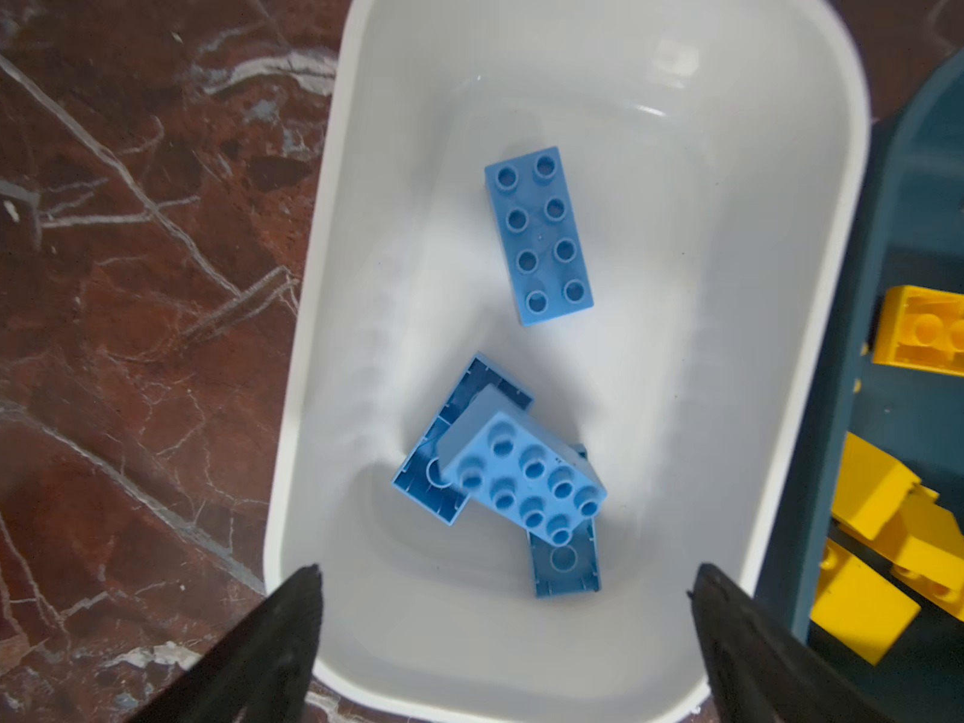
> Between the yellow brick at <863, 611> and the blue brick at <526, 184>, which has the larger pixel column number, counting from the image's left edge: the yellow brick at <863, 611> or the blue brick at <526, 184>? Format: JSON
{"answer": "the yellow brick"}
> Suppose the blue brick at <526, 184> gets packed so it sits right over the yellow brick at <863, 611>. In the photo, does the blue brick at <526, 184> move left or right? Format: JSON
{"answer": "right"}
